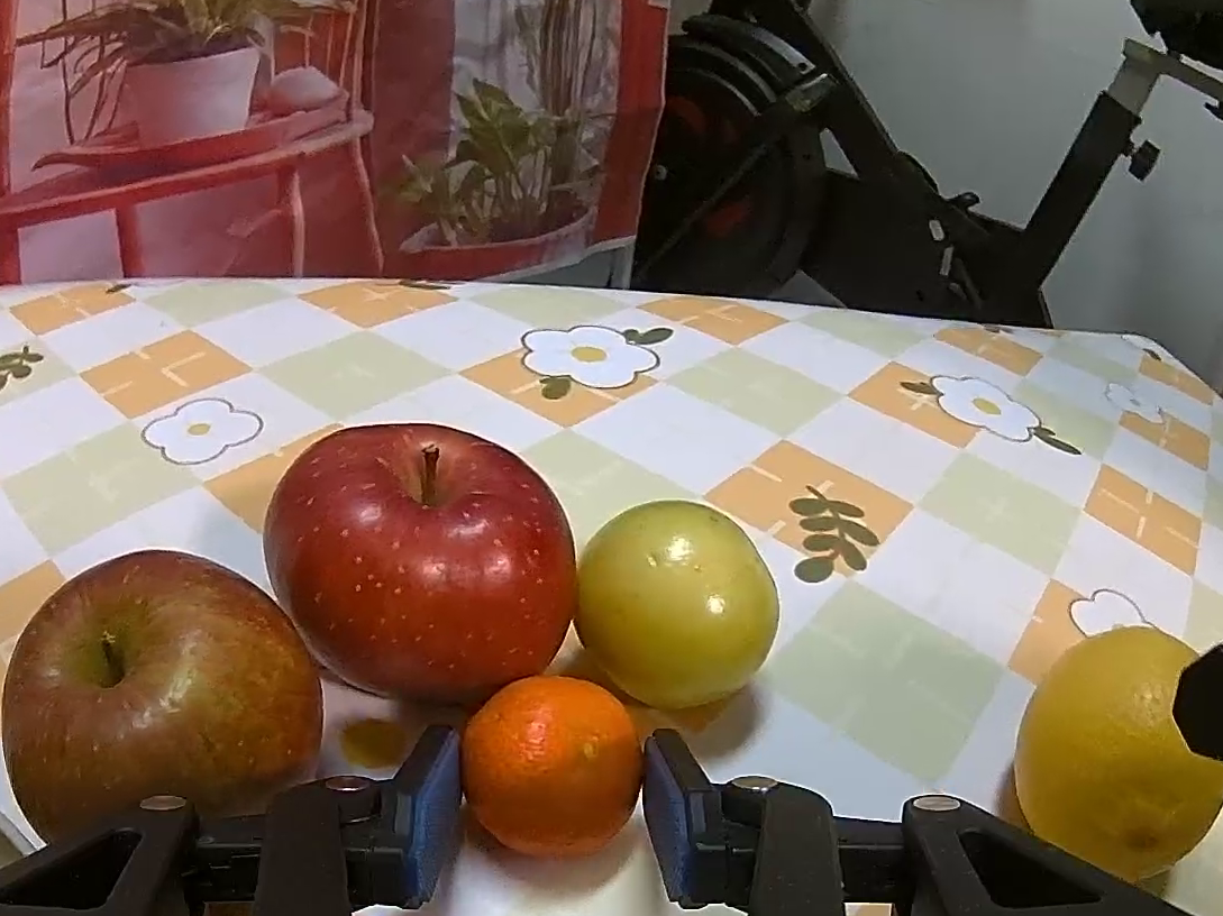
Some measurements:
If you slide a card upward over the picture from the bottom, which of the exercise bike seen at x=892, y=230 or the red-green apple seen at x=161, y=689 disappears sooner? The red-green apple.
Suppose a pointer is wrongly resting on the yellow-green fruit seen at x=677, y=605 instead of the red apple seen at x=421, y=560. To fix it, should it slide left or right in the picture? Left.
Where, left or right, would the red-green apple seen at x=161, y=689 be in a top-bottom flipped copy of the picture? Left.
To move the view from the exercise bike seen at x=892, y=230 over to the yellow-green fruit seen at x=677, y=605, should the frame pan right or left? Left.
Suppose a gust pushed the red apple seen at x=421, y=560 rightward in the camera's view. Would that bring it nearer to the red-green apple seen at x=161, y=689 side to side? No.
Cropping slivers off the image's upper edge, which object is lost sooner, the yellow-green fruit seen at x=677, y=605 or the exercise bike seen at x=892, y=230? The exercise bike.
